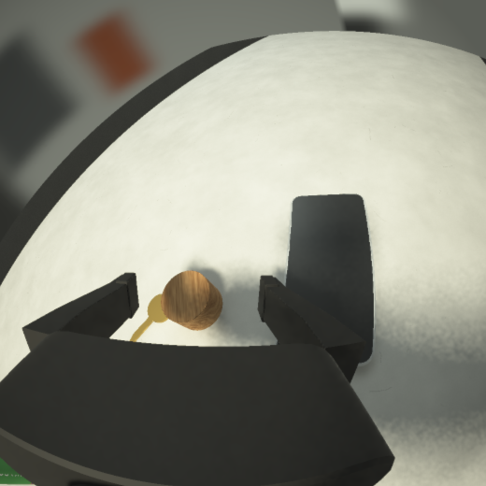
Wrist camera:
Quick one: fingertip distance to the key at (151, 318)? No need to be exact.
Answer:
About 8 cm
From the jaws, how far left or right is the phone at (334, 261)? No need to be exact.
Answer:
Right: 10 cm
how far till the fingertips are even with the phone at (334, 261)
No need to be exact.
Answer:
About 2 cm
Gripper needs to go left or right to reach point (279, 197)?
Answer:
Right
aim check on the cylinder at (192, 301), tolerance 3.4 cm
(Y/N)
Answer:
Y
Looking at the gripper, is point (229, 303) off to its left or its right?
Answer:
Right
